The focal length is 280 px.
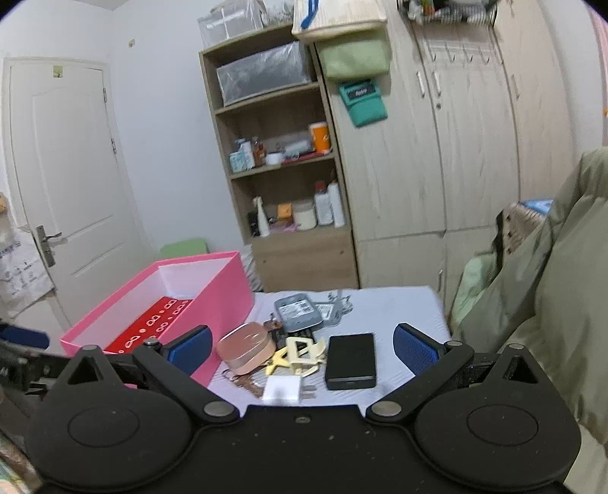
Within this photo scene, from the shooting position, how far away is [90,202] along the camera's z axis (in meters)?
1.286

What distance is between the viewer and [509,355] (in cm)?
7.0

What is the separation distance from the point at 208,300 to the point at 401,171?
925mm

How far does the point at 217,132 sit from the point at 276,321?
3.343ft

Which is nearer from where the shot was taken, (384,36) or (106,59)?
(384,36)

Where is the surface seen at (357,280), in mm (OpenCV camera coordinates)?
(252, 82, 1287)

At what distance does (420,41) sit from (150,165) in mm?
1656

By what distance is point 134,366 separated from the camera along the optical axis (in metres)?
0.077

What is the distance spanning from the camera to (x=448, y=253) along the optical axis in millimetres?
1125

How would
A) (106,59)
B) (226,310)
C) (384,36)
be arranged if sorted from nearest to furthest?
(226,310), (384,36), (106,59)

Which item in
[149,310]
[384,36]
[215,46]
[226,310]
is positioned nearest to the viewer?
[226,310]

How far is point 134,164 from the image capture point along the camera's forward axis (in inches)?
62.21

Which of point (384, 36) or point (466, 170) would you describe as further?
point (466, 170)

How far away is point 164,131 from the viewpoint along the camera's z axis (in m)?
1.466

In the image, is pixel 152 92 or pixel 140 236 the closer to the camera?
pixel 152 92

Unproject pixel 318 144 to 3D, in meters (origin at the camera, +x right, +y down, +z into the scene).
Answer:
(0.070, -0.518, 1.175)

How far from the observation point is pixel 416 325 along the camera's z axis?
39.8 centimetres

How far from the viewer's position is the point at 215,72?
107.8 cm

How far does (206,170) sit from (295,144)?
2.040 ft

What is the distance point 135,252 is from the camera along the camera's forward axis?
1657 mm

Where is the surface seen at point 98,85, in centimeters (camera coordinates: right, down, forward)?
(-135.5, -117.5, 123.8)

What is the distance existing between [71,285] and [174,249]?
30.47 inches

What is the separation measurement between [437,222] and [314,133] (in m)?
0.647
